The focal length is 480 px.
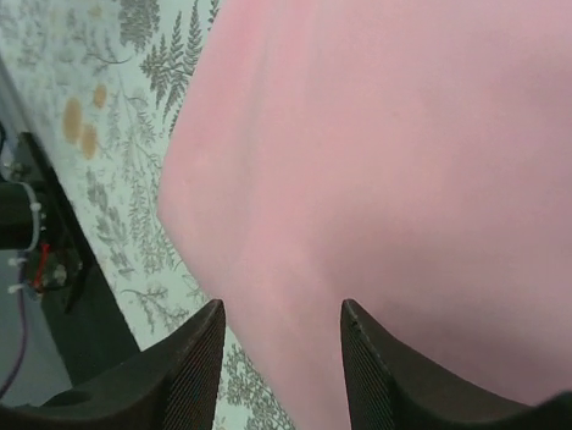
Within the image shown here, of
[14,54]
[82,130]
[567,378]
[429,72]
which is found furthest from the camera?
[14,54]

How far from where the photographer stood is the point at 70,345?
42.3cm

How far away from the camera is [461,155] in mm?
154

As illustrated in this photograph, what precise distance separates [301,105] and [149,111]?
16.5 centimetres

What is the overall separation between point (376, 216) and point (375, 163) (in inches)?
0.77

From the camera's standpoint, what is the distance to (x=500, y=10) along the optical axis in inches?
5.92

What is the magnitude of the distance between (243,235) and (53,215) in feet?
0.944

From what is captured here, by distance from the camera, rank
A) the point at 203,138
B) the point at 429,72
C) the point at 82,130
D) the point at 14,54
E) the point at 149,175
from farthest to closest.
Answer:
the point at 14,54 > the point at 82,130 > the point at 149,175 > the point at 203,138 > the point at 429,72

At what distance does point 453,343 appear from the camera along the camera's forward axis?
150mm

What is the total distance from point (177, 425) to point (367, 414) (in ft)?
0.129

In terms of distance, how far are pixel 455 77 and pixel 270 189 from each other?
86 millimetres

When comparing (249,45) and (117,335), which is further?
(117,335)

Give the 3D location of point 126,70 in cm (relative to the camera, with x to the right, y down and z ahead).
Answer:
(-11.5, -10.4, 35.1)

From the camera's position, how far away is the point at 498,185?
146 millimetres

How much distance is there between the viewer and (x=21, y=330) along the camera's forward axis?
523 mm

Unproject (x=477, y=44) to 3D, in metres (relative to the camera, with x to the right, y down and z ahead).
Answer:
(0.060, -0.053, 0.153)

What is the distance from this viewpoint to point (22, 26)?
0.510 metres

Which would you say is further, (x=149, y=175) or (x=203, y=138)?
(x=149, y=175)

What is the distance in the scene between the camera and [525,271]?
0.139m

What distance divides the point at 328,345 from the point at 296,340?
0.054 ft

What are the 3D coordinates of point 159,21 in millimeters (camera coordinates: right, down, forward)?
(-83, -126, 321)

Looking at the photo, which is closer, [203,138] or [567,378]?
[567,378]

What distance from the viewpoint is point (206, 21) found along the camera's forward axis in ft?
0.935
